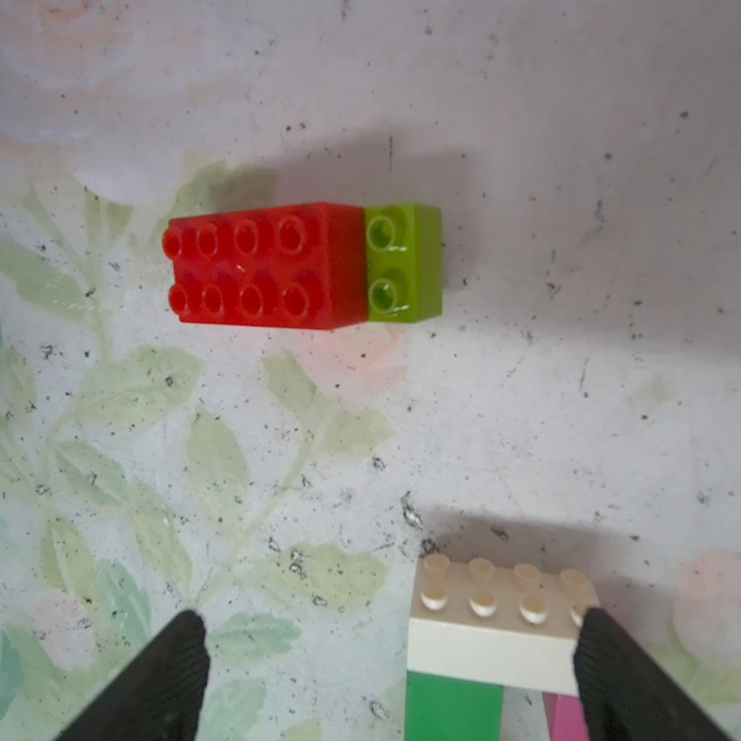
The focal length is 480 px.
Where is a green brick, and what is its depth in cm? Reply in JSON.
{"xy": [452, 719], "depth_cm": 15.9}
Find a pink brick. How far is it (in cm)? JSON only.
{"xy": [566, 722], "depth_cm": 15.2}
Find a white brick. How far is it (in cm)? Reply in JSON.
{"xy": [496, 621], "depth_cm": 15.2}
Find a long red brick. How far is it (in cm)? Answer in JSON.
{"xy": [265, 265], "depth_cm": 13.8}
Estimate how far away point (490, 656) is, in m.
0.15
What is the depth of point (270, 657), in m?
0.20
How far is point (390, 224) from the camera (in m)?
0.14
